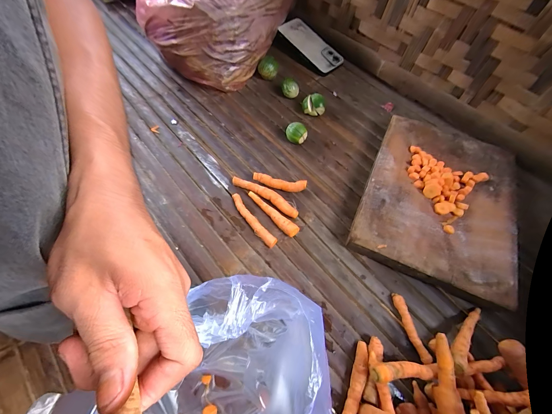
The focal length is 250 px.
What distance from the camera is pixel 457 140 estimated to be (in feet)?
1.514

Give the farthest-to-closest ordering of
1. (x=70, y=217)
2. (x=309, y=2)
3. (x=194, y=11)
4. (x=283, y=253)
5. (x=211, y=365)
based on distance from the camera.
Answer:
(x=309, y=2) → (x=194, y=11) → (x=283, y=253) → (x=211, y=365) → (x=70, y=217)

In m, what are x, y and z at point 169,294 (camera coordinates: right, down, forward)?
(-0.057, 0.047, 0.137)

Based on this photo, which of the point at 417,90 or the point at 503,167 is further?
the point at 417,90

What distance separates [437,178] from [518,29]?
0.246 meters

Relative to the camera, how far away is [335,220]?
41.6 cm

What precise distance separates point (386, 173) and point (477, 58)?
260 millimetres

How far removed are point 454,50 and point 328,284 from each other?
47.5cm

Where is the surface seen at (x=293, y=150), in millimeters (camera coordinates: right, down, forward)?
(34, -108, 484)

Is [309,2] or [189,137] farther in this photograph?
[309,2]

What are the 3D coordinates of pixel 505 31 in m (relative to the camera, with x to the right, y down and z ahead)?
(0.360, -0.274, 0.397)

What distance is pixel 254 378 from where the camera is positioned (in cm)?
29.3

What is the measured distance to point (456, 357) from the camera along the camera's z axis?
0.938 ft

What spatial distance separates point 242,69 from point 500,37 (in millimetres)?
447

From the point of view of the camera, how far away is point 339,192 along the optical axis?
43.8 centimetres

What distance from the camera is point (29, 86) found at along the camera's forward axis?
0.388 feet

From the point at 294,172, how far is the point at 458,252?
280mm

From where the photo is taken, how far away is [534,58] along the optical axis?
39.0cm

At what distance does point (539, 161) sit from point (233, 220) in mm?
550

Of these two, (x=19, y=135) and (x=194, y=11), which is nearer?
(x=19, y=135)

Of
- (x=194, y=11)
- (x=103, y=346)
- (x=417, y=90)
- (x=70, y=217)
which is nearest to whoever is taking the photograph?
(x=103, y=346)

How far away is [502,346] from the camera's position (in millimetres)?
303

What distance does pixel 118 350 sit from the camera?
0.121 metres
